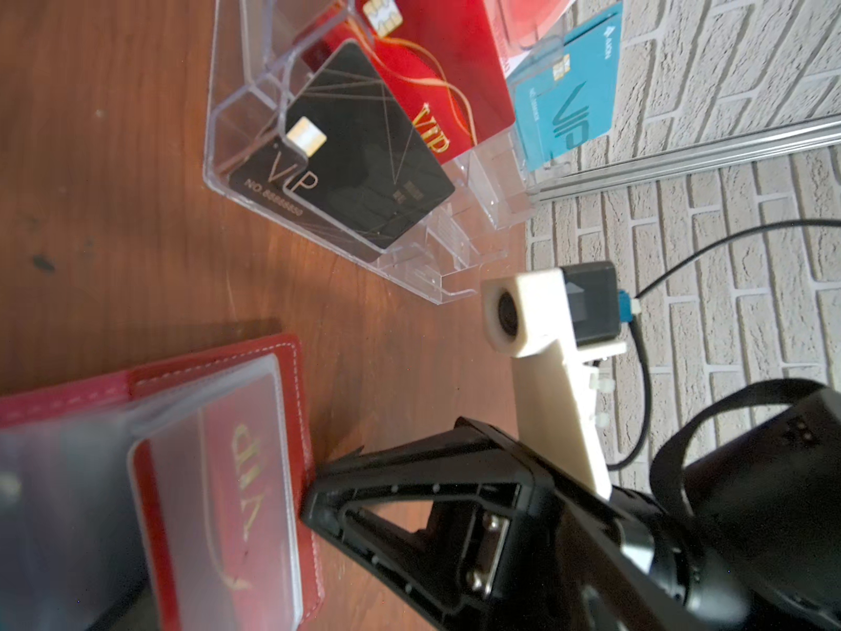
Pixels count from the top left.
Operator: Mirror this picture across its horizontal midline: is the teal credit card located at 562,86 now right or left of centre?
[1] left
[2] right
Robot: [2] right
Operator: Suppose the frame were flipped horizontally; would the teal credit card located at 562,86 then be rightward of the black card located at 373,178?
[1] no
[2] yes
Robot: [1] no
